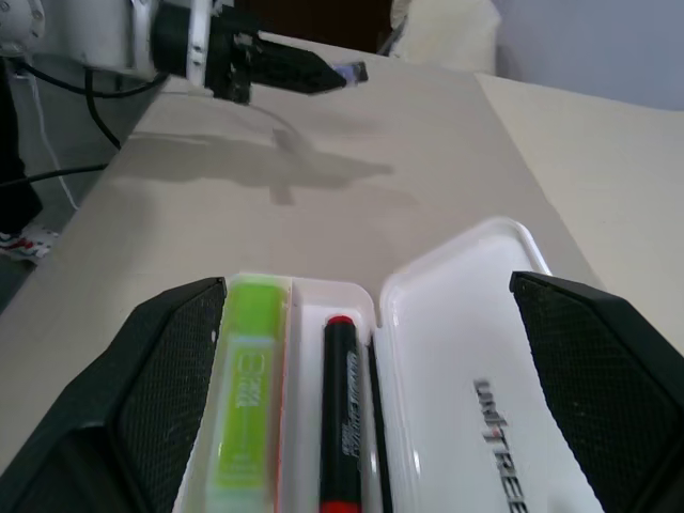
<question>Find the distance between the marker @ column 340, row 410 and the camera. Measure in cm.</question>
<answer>19.2 centimetres.</answer>
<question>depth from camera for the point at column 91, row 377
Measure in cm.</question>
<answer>6.0 centimetres.</answer>
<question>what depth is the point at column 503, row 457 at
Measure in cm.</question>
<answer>15.5 centimetres.</answer>
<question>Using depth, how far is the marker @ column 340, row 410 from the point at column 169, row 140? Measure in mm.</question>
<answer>264 millimetres.</answer>
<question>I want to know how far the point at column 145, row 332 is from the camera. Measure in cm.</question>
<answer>6.8 centimetres.</answer>
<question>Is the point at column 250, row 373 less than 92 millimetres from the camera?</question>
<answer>No.</answer>
